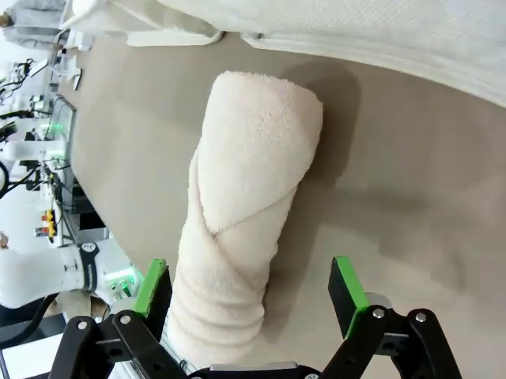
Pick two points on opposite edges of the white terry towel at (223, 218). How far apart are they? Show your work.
Actual span: about 5.9 cm
Opposite edges: (188, 208), (279, 234)
Span in the image = sqrt((279 - 188)^2 + (234 - 208)^2) = 95 px
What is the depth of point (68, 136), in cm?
141.0
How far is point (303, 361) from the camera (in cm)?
20.4
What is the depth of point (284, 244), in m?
0.217
